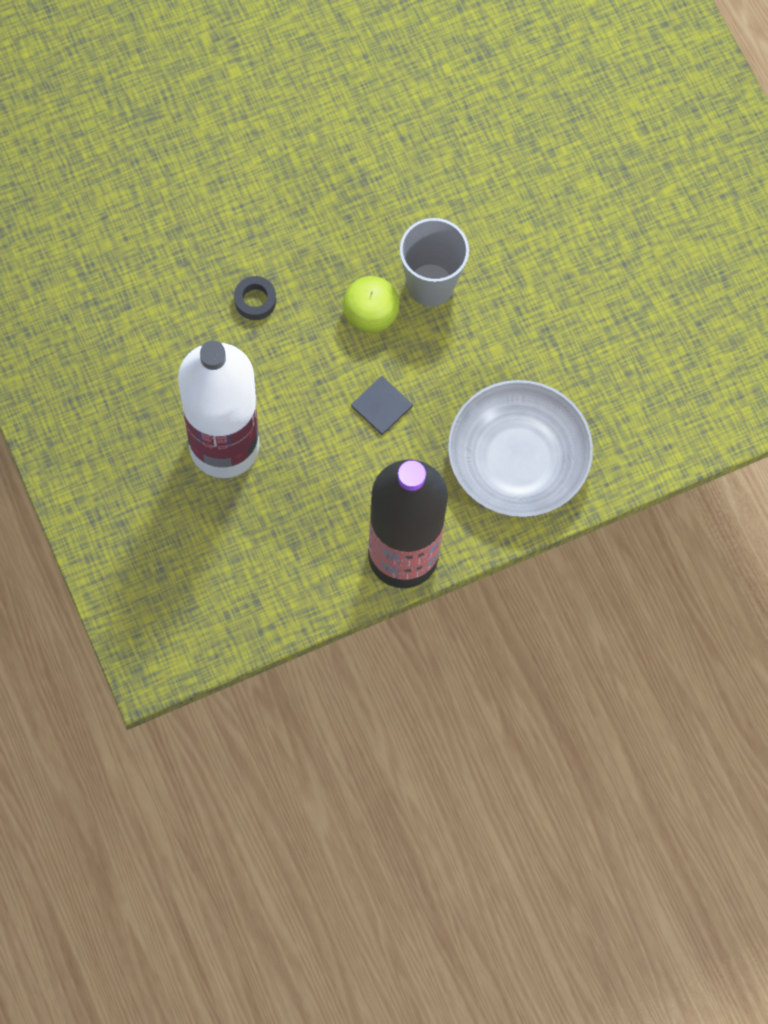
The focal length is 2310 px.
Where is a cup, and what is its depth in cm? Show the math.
Location: (433, 260)
Opposite edges: (413, 297), (447, 221)
Size in pixels = sqrt((447 - 413)^2 + (297 - 221)^2) = 83 px
Real size ≈ 10.9 cm
Distance = focal length * real size / size in pixels = 2310 * 10.9 / 83 = 303.4 cm
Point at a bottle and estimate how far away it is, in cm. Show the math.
Location: (406, 523)
Opposite edges: (370, 521), (443, 526)
Size in pixels = sqrt((443 - 370)^2 + (526 - 521)^2) = 73 px
Real size ≈ 8.5 cm
Distance = focal length * real size / size in pixels = 2310 * 8.5 / 73 = 269.0 cm
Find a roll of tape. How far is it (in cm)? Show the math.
Location: (255, 285)
Opposite edges: (255, 276), (255, 319)
Size in pixels = 319 - 276 = 43 px
Real size ≈ 5.8 cm
Distance = focal length * real size / size in pixels = 2310 * 5.8 / 43 = 311.6 cm
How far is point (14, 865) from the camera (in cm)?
355.1
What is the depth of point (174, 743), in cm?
361.5
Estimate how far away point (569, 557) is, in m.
3.724
